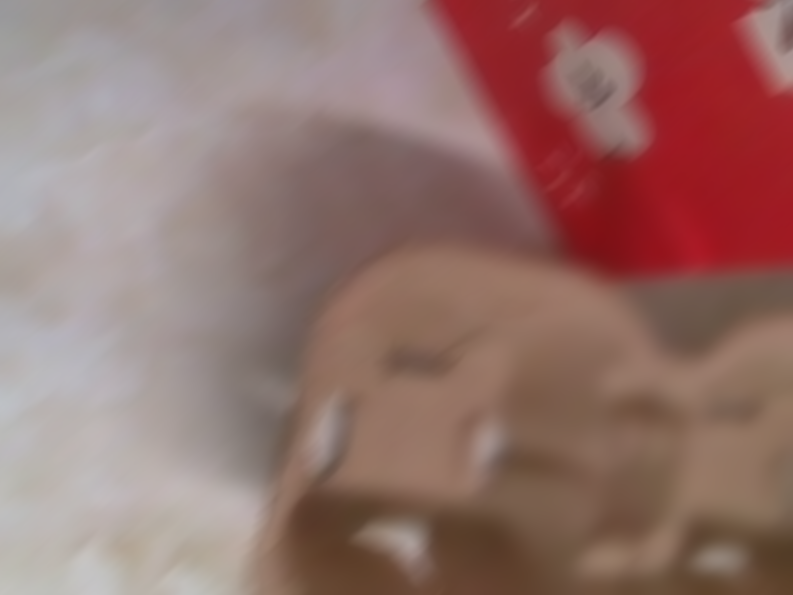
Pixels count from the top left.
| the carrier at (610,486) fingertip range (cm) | 17 |
